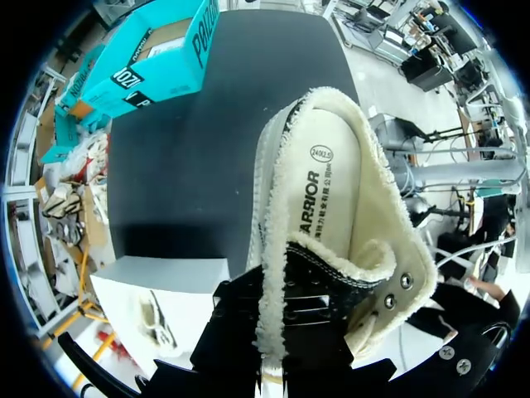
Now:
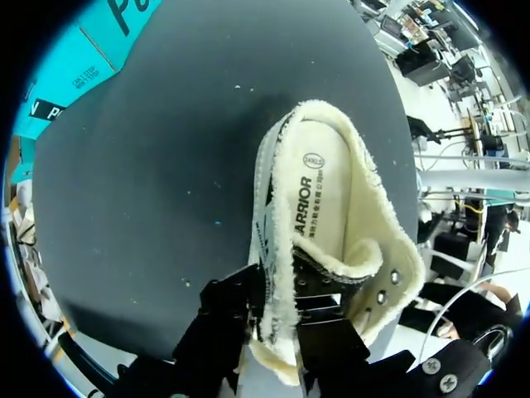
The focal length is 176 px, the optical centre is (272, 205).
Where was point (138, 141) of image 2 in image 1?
[219, 128]
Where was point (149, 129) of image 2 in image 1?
[225, 124]
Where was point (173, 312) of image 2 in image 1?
[224, 211]
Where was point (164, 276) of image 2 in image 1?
[225, 189]
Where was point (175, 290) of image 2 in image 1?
[229, 197]
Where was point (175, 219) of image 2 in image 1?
[236, 161]
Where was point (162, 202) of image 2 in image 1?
[231, 154]
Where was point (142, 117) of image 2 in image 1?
[220, 118]
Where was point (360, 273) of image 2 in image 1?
moved
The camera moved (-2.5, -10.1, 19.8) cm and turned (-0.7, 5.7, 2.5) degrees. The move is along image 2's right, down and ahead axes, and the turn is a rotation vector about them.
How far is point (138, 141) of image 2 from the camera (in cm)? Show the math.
Same point in image 1: (219, 128)
Lens distortion: too large to triangulate
Depth ~ 12.0 cm
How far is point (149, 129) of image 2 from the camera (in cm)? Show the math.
Same point in image 1: (225, 124)
Lens distortion: too large to triangulate
Depth ~ 12.2 cm
